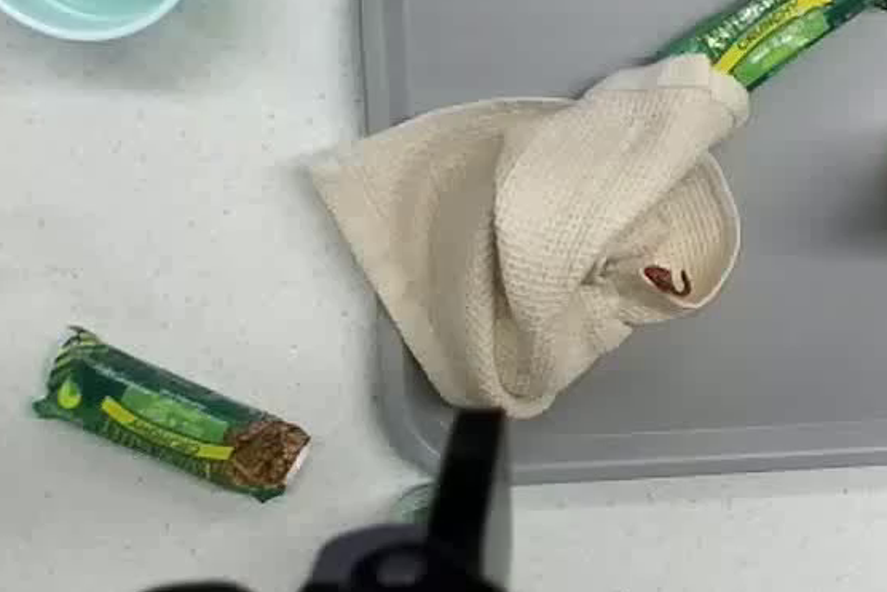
Input: If a flashlight at the loose bar at [157, 410] were aimed straight at the green-wrapped bar at [785, 19], which way across the photo would its beam point, right or left?
Output: right
Input: Is this statement true or false: the loose bar at [157, 410] is not to the left of the green-wrapped bar at [785, 19]?
Output: false
